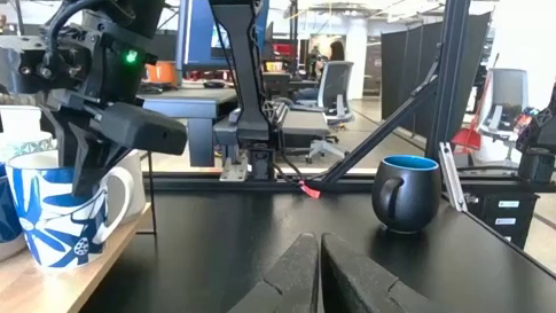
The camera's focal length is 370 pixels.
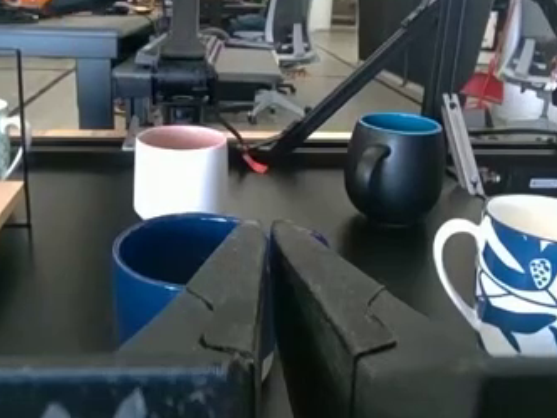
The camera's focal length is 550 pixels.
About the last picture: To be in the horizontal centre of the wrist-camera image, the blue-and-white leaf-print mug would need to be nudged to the left.
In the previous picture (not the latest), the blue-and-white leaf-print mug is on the left.
